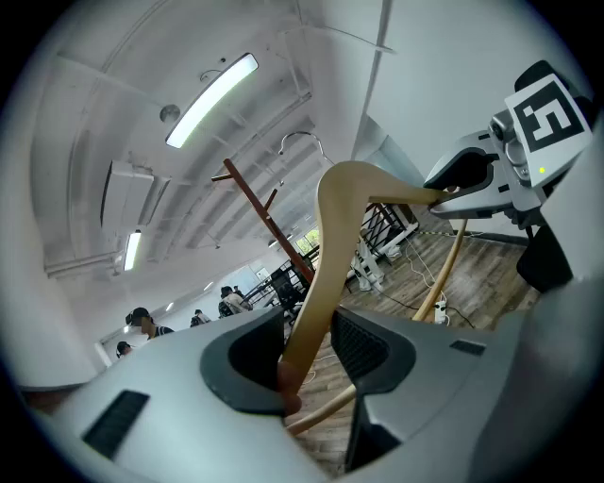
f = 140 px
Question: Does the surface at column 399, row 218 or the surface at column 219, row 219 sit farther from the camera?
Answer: The surface at column 219, row 219

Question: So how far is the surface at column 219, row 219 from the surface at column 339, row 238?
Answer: 15.1 feet

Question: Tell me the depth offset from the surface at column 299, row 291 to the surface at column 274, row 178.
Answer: 3.9 feet

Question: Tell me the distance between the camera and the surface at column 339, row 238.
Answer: 0.3 feet

